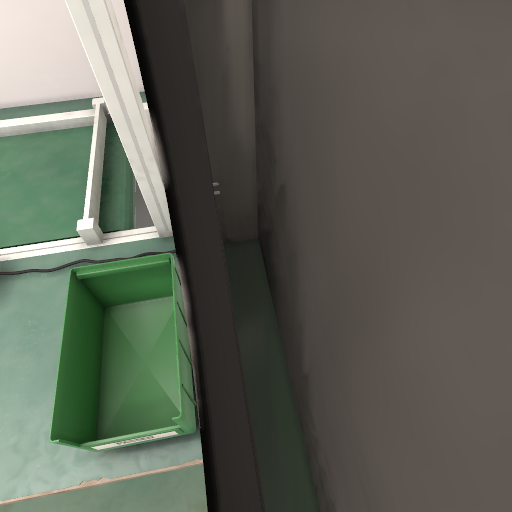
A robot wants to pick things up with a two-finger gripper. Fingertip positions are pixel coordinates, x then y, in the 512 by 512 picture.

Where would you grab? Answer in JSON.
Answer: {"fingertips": [[168, 319], [191, 314]]}

